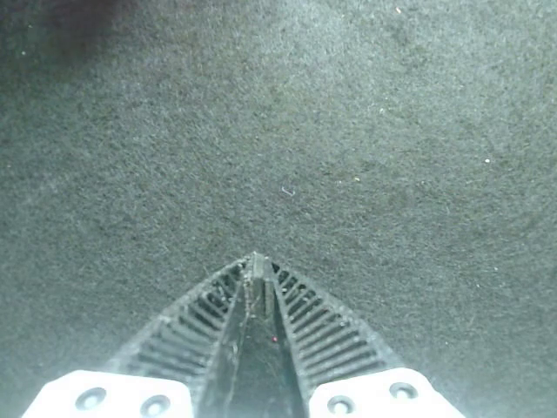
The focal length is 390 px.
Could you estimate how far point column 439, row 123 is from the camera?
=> It's 5.8 in away.
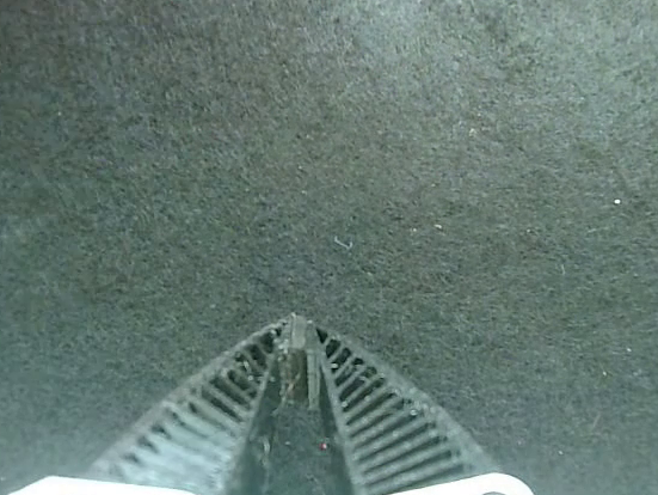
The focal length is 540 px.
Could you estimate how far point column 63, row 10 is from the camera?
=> It's 6.1 in away.
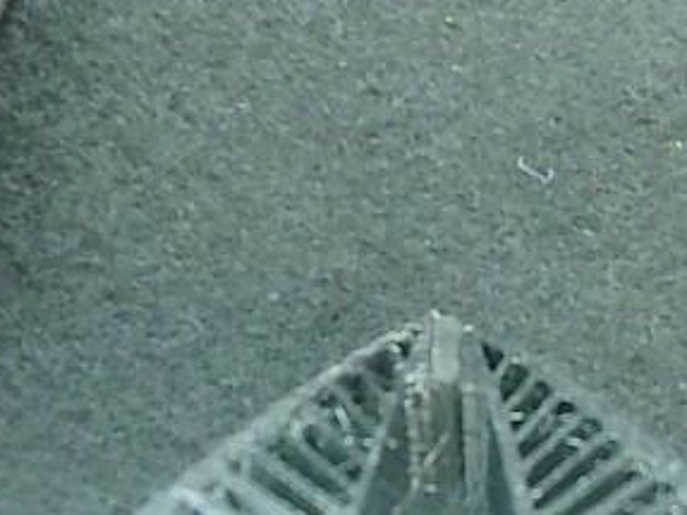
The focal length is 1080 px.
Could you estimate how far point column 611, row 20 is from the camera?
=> It's 5.7 in away.
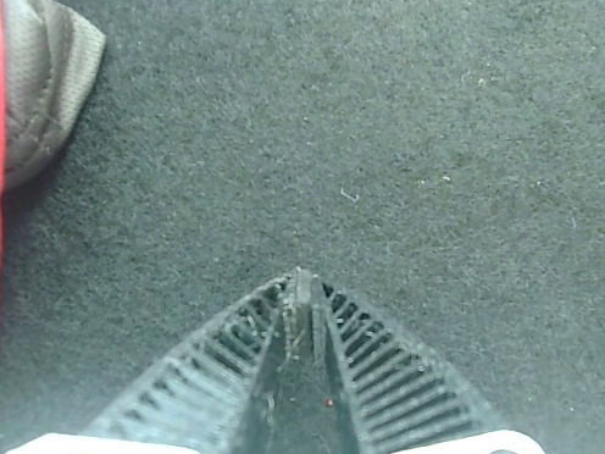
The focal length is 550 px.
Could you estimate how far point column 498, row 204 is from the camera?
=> It's 5.8 in away.
